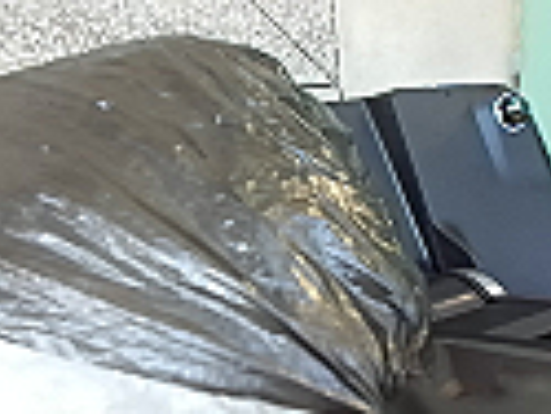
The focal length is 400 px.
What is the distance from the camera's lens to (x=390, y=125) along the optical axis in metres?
0.530

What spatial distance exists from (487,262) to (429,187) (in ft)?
0.385

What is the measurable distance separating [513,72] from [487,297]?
85.7 centimetres

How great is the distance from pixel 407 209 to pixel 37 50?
25.50 inches

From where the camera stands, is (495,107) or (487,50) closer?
(495,107)

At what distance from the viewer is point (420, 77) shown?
90.7 cm

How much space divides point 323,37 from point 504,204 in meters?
0.515

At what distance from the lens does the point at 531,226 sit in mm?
532

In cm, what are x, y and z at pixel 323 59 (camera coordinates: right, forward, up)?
(10.2, 84.2, 31.2)

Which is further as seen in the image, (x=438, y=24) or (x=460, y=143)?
(x=438, y=24)

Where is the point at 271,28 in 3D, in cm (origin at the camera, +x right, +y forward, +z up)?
(-0.9, 80.8, 36.1)

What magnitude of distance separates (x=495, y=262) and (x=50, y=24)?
79.3cm

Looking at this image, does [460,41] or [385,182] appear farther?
[460,41]

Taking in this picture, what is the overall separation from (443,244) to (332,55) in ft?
1.700

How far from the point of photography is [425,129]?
526mm

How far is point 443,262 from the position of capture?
0.487 m

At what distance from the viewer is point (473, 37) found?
3.064ft

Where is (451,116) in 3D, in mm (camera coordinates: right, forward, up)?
(241, 542, 124)

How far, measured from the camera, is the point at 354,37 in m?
0.848

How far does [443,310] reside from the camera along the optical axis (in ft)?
1.225

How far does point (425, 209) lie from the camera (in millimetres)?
501
